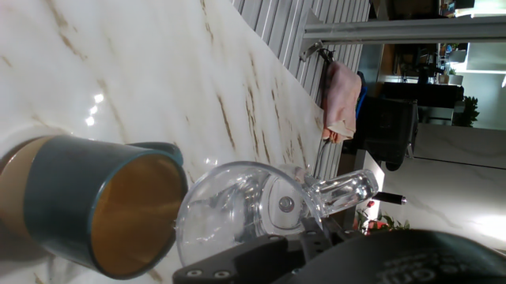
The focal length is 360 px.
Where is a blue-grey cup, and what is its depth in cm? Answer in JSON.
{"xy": [92, 192], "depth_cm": 19.7}
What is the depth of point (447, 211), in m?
2.888
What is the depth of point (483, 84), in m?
3.981
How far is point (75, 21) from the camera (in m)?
0.281
